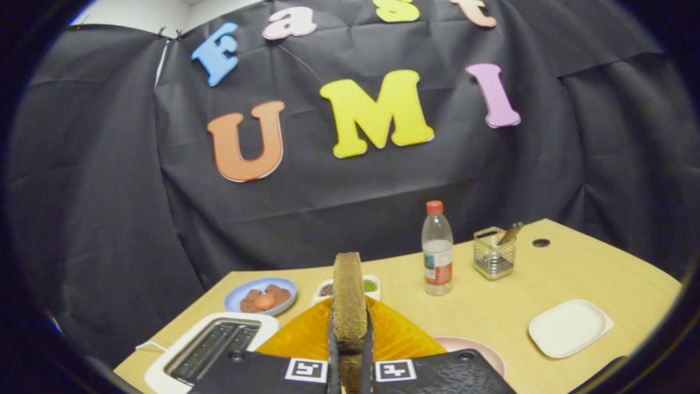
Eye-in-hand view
Tell me the distance from the viewpoint to the surface at (401,281). I need it in inches. Leave out the unit.
21
Of the surface at (262,324) and the surface at (213,141), which has the smaller depth?
surface at (262,324)
is the surface at (226,340) behind the surface at (402,31) depth-wise
True or false?
False.
Q: distance between the surface at (401,281) and the surface at (262,324)? I need it in inches. Leave out the unit.
16
Please report the distance between the lens and the surface at (429,233). I need it in inches. Leave out the unit.
17
What is the depth value of the surface at (260,289)? I need it in inches. Leave out the unit.
23
